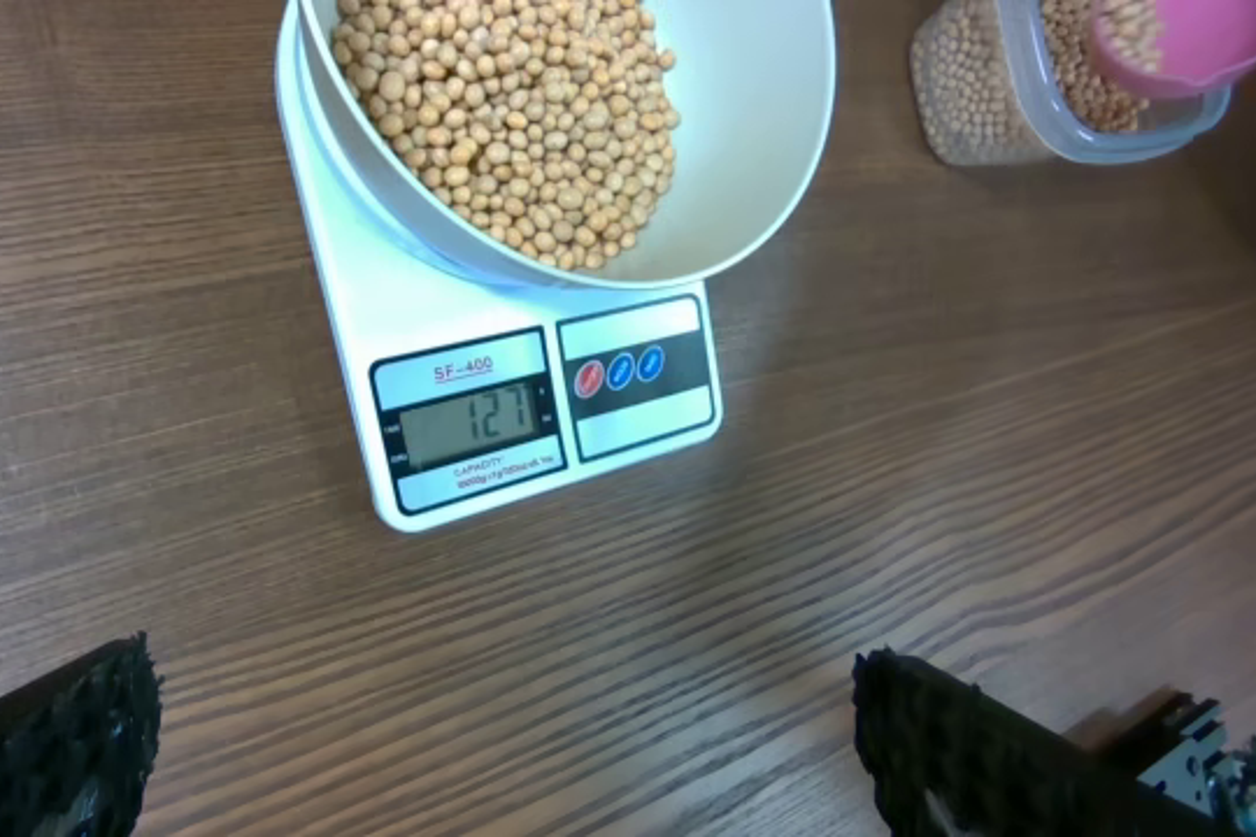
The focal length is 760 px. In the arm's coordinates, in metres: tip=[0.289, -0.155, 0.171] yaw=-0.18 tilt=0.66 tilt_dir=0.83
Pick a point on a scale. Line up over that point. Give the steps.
Scale: at (526, 387)
Going straight down, the gripper lands at: (324, 557)
Offset right in the image ≈ 0.068 m
Offset up in the image ≈ 0.062 m
Image right, in the arm's axes = (cos(yaw), sin(yaw)) = (cos(-0.18), sin(-0.18)) = (0.984, -0.179)
Image up, in the arm's axes = (-sin(yaw), cos(yaw)) = (0.179, 0.984)
Move = offset right · image right + offset up · image up = 0.068 · (0.984, -0.179) + 0.062 · (0.179, 0.984) = (0.078, 0.049) m
Target = tip + move = (0.289, -0.155) + (0.078, 0.049) = (0.367, -0.106) m
Distance to move = √(0.078² + 0.049²) = 0.092 m
Already lined up (within 0.02 m)? 0.092 ≥ 0.02, so no
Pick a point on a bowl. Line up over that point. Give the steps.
Bowl: at (747, 84)
Going straight down, the gripper lands at: (324, 557)
Offset right in the image ≈ 0.126 m
Offset up in the image ≈ 0.164 m
Image right, in the arm's axes = (cos(yaw), sin(yaw)) = (cos(-0.18), sin(-0.18)) = (0.984, -0.179)
Image up, in the arm's axes = (-sin(yaw), cos(yaw)) = (0.179, 0.984)
Move = offset right · image right + offset up · image up = 0.126 · (0.984, -0.179) + 0.164 · (0.179, 0.984) = (0.153, 0.139) m
Target = tip + move = (0.289, -0.155) + (0.153, 0.139) = (0.442, -0.016) m
Distance to move = √(0.153² + 0.139²) = 0.207 m
Already lined up (within 0.02 m)? 0.207 ≥ 0.02, so no
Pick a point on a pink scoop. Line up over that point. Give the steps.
Pink scoop: at (1212, 43)
Going straight down, the gripper lands at: (324, 557)
Offset right in the image ≈ 0.343 m
Offset up in the image ≈ 0.215 m
Image right, in the arm's axes = (cos(yaw), sin(yaw)) = (cos(-0.18), sin(-0.18)) = (0.984, -0.179)
Image up, in the arm's axes = (-sin(yaw), cos(yaw)) = (0.179, 0.984)
Move = offset right · image right + offset up · image up = 0.343 · (0.984, -0.179) + 0.215 · (0.179, 0.984) = (0.376, 0.150) m
Target = tip + move = (0.289, -0.155) + (0.376, 0.150) = (0.665, -0.005) m
Distance to move = √(0.376² + 0.150²) = 0.405 m
Already lined up (within 0.02 m)? 0.405 ≥ 0.02, so no
